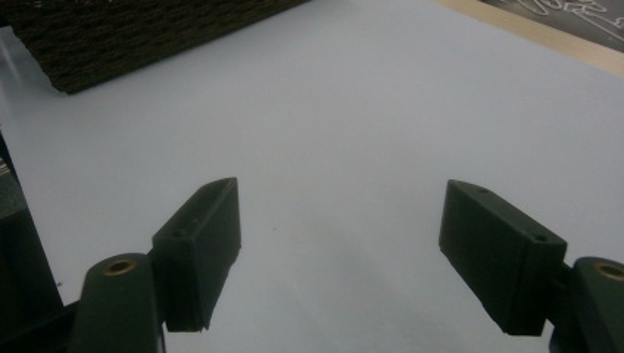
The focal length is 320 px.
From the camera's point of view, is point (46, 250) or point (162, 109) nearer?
point (46, 250)

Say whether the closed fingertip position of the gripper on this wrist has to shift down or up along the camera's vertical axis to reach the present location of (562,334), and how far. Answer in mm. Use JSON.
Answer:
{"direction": "down", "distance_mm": 27}

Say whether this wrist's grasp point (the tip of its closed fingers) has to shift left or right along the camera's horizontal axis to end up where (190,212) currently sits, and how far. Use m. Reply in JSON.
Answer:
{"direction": "left", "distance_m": 0.038}

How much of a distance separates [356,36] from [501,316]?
0.369 meters

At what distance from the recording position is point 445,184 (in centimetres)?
24.8

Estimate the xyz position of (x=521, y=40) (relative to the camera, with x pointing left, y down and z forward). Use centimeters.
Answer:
(-24.7, -16.0, 37.3)

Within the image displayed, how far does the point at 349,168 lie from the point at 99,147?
218 millimetres

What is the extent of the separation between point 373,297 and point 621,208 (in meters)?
0.198

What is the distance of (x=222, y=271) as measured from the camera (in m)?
0.084

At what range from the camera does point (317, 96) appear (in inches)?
12.43

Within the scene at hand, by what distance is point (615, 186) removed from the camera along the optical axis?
24.4cm

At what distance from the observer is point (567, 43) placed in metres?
0.399

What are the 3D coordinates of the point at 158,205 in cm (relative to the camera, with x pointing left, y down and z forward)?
(11.6, 2.2, 24.1)

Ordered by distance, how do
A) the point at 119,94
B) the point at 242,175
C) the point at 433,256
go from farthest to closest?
the point at 119,94, the point at 242,175, the point at 433,256

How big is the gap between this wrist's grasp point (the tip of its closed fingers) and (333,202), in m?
0.129

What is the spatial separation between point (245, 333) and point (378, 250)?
9.9 centimetres

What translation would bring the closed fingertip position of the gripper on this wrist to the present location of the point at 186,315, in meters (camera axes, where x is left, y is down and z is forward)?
(0.036, 0.024, -0.042)

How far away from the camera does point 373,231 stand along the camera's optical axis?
0.738 feet

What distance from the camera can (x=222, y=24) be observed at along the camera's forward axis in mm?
380

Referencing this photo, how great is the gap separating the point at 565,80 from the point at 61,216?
473 millimetres

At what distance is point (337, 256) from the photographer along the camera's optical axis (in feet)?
0.702

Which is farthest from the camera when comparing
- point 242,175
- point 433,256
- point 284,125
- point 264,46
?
point 264,46

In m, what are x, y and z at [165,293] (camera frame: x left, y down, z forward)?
(0.032, 0.025, 0.069)

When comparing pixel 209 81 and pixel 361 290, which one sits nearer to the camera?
pixel 361 290

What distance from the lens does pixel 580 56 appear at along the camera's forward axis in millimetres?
377

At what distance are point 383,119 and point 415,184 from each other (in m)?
0.075

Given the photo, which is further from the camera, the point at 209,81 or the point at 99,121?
the point at 209,81
